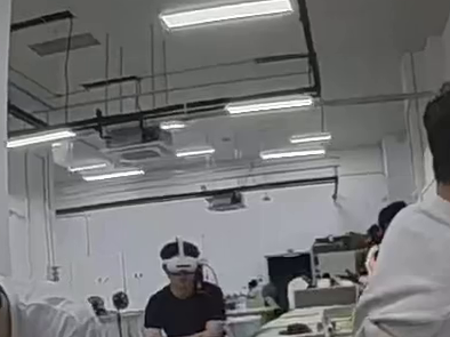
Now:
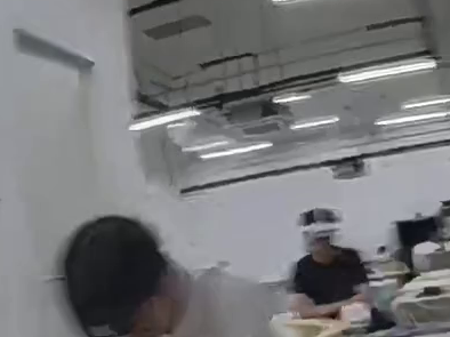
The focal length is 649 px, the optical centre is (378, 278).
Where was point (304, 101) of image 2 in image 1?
[185, 129]
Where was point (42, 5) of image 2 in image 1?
out of view
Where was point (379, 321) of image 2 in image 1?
out of view
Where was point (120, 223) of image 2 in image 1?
out of view
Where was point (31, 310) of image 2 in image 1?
out of view
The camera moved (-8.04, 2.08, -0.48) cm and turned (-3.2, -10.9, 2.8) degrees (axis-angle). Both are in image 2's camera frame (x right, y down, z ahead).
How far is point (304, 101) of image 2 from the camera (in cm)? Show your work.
Same point in image 1: (185, 129)
Lens distortion: too large to triangulate
Estimated depth ≈ 767.0 cm
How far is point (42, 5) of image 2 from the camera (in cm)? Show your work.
Same point in image 1: out of view, so can't triangulate
Estimated depth ≈ 302.7 cm
